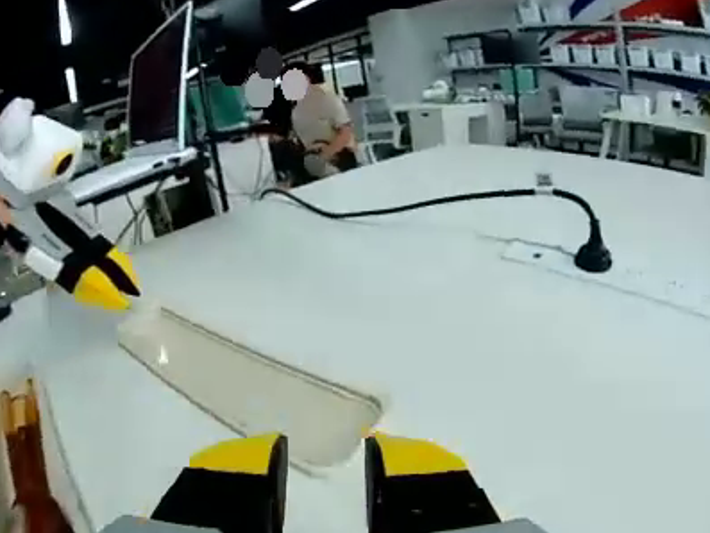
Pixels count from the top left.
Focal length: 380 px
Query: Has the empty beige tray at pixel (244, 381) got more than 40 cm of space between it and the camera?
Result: Nope
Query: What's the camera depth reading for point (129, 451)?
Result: 16.7 cm
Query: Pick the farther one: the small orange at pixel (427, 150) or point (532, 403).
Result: Not visible
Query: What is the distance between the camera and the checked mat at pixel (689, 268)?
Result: Checked mat not visible
